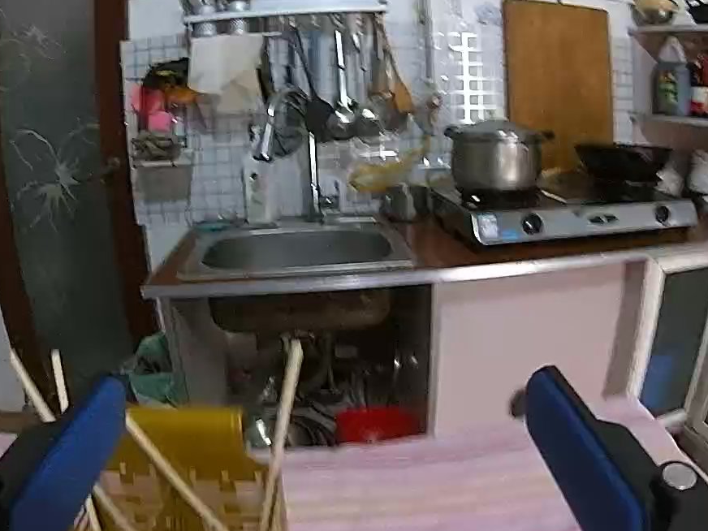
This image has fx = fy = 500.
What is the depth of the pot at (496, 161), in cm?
123.3
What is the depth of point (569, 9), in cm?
146.1
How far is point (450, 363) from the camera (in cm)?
112.1
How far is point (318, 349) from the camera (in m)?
1.350
